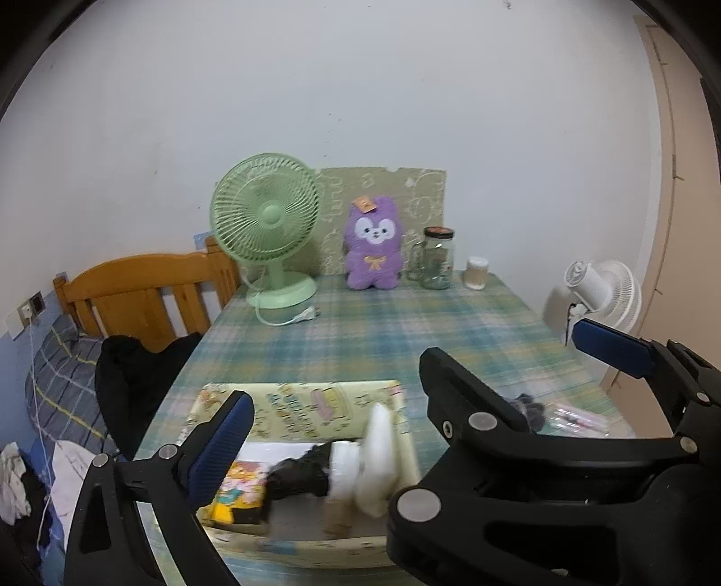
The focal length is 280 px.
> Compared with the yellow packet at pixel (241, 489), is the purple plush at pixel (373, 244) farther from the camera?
Yes.
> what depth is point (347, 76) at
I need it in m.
0.481 m.
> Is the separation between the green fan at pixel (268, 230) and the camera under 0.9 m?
Yes.
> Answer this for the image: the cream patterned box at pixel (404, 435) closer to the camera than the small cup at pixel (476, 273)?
Yes.
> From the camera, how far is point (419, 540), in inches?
1.5 in.
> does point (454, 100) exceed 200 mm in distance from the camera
Yes.
